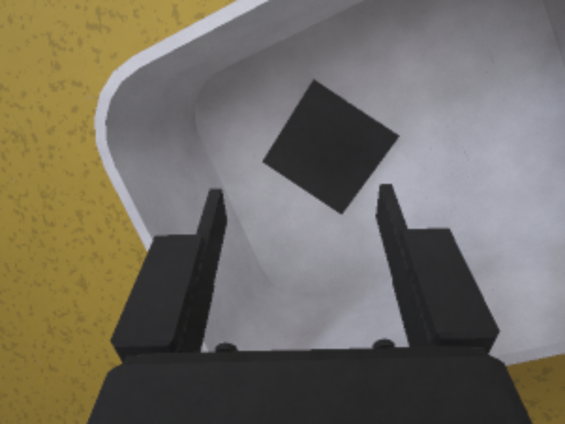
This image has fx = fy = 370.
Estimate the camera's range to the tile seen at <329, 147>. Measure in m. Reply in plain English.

It's roughly 0.224 m from the lens.

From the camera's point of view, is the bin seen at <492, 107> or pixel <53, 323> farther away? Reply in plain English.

Pixel <53, 323>, it's more distant.

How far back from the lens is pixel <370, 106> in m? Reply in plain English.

Looks like 0.212 m.

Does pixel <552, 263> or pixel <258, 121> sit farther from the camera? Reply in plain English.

Pixel <258, 121> is the more distant one.

